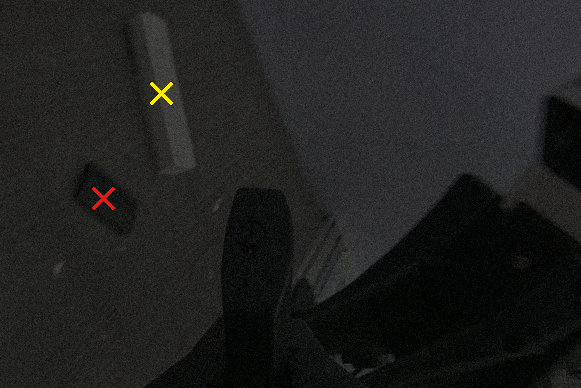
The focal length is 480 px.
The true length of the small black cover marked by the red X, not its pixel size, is 5.9 centimeters.
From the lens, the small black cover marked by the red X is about 38.4 centimeters away.
